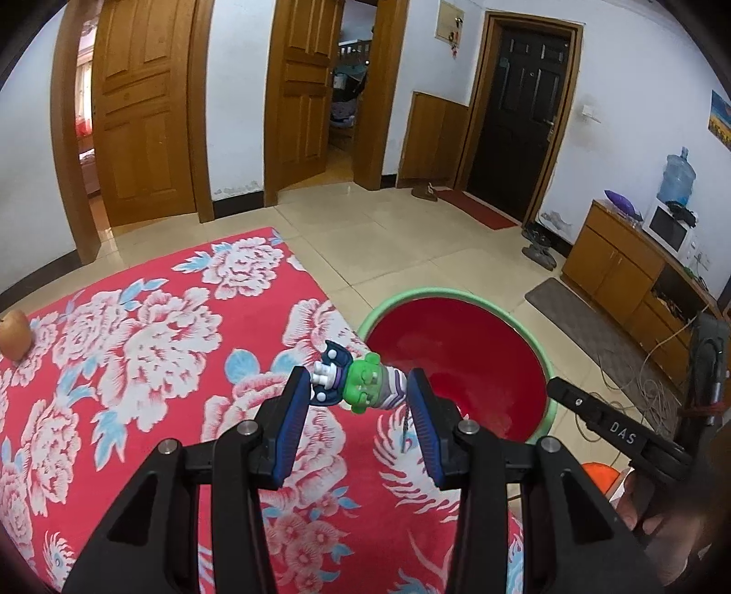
For this image, determine the depth of pixel 519,187.
2.11m
What's the depth to pixel 141,169?
1.28m
Which one's nearer, pixel 293,415 or pixel 415,133?
Pixel 293,415
Can you tell if pixel 508,211 is closer to the camera than pixel 542,208? Yes or no?
No
depth from camera for pixel 422,152
2.19m
Please give distance of pixel 542,208 from pixel 293,415.
2.53m
